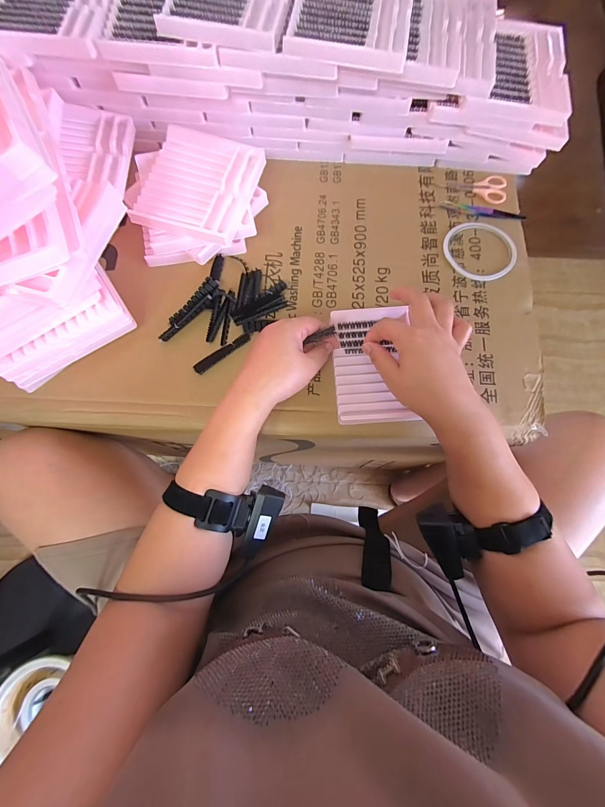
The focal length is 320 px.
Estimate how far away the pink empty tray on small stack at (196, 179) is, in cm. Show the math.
Endpoints: (149, 172), (250, 201)
Real size ~ 13.3 cm
Size in the image = sqrt((250 - 149)**2 + (201 - 172)**2) = 105 px
Distance from the camera = focal length * real size / size in the image = 320 * 13.3 / 105 = 40.5 cm
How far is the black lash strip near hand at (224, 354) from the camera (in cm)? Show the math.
Endpoints: (195, 372), (250, 333)
Real size ~ 8.5 cm
Size in the image = sqrt((250 - 195)**2 + (372 - 333)**2) = 67 px
Distance from the camera = focal length * real size / size in the image = 320 * 8.5 / 67 = 40.6 cm
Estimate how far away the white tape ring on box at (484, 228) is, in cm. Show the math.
Endpoints: (443, 252), (517, 252)
Real size ~ 9.9 cm
Size in the image = 517 - 443 = 74 px
Distance from the camera = focal length * real size / size in the image = 320 * 9.9 / 74 = 42.8 cm
